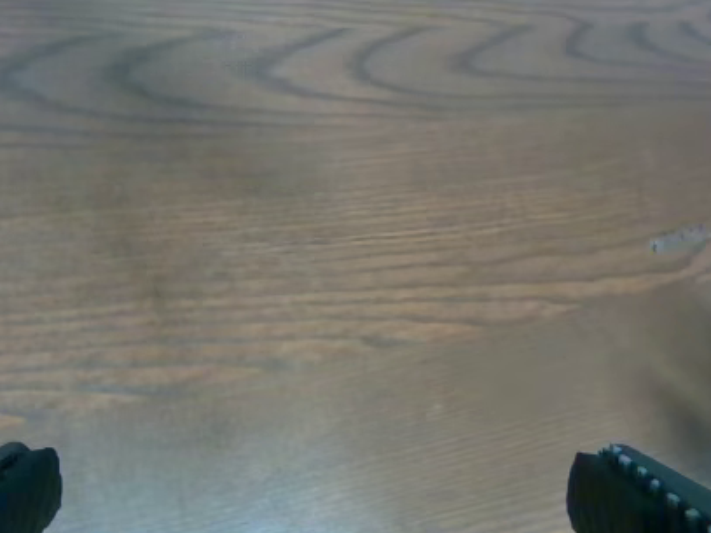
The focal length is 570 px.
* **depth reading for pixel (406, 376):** 449 mm
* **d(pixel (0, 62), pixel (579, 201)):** 505 mm
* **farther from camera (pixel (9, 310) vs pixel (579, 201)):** Pixel (579, 201)
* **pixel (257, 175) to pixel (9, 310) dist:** 205 mm
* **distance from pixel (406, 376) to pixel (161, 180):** 243 mm
